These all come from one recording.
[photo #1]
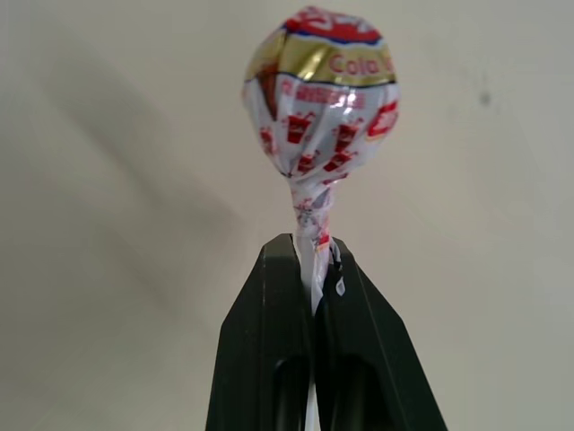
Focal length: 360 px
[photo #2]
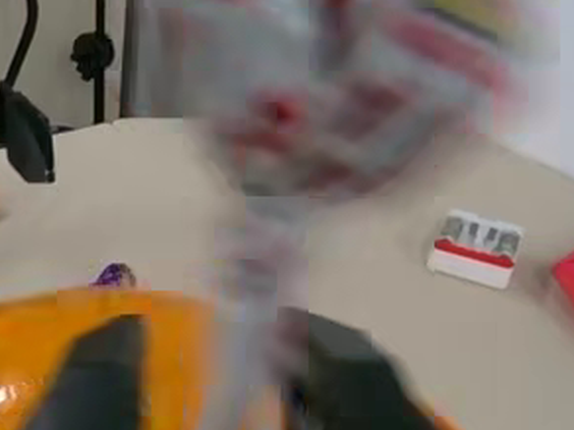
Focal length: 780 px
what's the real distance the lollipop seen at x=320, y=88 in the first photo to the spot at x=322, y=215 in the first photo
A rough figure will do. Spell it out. Two centimetres.
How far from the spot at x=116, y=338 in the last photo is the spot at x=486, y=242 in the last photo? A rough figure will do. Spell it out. Fifty-six centimetres.
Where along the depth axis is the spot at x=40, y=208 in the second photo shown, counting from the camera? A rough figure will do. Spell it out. Sixty-three centimetres.
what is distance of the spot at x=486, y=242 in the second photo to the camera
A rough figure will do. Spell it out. Sixty-two centimetres.
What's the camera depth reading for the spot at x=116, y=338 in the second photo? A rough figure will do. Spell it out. Eight centimetres.
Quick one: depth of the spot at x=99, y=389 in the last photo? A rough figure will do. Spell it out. Seven centimetres.
